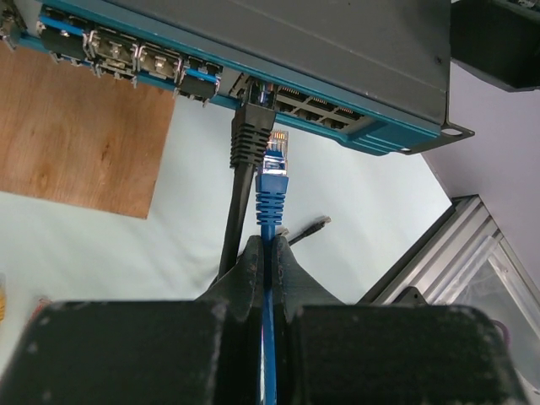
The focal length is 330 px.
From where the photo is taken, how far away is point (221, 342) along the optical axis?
0.129 ft

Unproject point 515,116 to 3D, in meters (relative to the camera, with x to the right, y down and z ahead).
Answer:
(0.341, -0.125, 0.458)

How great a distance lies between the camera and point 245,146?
12.5 cm

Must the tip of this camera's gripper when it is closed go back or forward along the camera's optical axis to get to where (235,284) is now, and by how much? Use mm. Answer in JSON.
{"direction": "back", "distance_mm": 60}

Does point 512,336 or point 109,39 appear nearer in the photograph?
point 109,39

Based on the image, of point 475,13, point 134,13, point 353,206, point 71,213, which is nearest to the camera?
point 134,13

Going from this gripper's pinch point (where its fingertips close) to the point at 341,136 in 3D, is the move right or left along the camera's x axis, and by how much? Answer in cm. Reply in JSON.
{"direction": "right", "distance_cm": 3.7}

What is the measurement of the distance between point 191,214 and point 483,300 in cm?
49.7

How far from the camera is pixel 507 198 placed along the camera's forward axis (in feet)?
1.760

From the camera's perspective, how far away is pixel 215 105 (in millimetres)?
426

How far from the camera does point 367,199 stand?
1.614 ft

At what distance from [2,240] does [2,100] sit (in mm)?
144

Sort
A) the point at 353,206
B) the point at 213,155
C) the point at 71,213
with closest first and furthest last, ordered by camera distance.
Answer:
the point at 71,213 < the point at 213,155 < the point at 353,206

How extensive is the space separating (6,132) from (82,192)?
0.093m

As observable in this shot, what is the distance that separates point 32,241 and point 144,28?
32.9cm

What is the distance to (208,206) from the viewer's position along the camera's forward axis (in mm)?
407

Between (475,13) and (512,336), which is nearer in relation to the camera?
(475,13)

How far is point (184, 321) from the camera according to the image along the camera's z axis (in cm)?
3.4

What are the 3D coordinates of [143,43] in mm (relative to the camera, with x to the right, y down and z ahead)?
(-43, -53, 108)

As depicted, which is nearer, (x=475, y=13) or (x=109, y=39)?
(x=109, y=39)

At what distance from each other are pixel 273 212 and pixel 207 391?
109 mm

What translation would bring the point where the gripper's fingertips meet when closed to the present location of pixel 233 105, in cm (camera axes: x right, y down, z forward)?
(-1.6, -6.4, 0.3)

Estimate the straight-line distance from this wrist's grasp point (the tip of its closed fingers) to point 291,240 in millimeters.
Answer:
287

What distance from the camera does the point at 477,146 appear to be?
52.3 cm

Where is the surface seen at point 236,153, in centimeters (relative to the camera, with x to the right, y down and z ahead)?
(-1.4, -1.9, 12.6)

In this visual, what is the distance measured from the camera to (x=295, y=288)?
87mm

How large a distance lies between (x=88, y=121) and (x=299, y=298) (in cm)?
37.0
